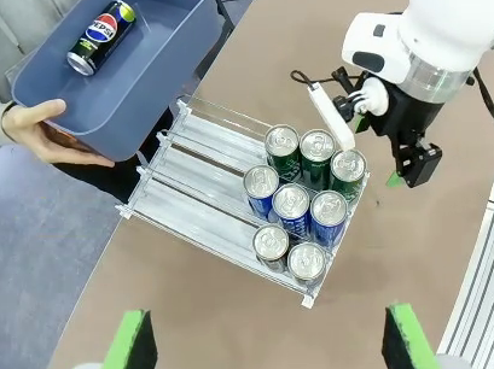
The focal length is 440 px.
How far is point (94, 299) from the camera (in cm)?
71.9
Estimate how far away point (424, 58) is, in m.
0.362
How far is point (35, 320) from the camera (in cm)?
160.0
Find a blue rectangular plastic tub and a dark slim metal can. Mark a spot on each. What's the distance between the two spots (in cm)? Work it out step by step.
Blue rectangular plastic tub: at (167, 7), depth ~ 65.5 cm
Dark slim metal can: at (283, 141), depth ~ 63.1 cm
Offset across the image ~ 29.1 cm
Depth offset = 65.5 - 63.1 = 2.4 cm
Total distance = sqrt(offset across the image**2 + depth offset**2) = sqrt(29.1**2 + 2.4**2) = 29.2 cm
